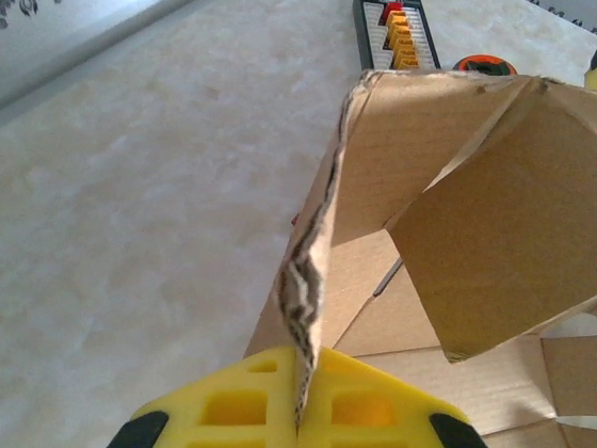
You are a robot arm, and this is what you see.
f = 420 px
Query: Say the depth of pixel (127, 344).
Result: 9.3 inches
Query: Nearer to camera: pixel (3, 357), or pixel (583, 122)?
Result: pixel (583, 122)
Query: Can you see whether pixel (527, 366) or pixel (324, 77) is farther from the camera?
Result: pixel (324, 77)
Query: does pixel (188, 351) sit further than 6 inches away from the lens
Result: yes
Query: Compute the depth of pixel (122, 350) in camera coordinates.
Result: 9.2 inches
Query: What's the straight distance from pixel (127, 344) over to pixel (324, 77)?
Result: 10.5 inches
